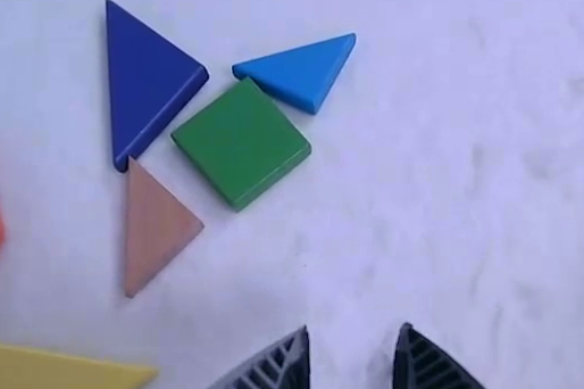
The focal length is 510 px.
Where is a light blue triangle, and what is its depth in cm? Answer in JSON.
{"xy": [300, 68], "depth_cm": 19.2}
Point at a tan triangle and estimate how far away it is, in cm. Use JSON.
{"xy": [155, 224], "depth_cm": 17.8}
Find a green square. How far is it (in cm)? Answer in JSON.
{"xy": [242, 141], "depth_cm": 18.3}
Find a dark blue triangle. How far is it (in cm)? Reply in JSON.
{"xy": [148, 80], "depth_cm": 18.9}
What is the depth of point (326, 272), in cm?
18.1
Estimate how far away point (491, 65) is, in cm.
19.9
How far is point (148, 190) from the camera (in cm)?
18.1
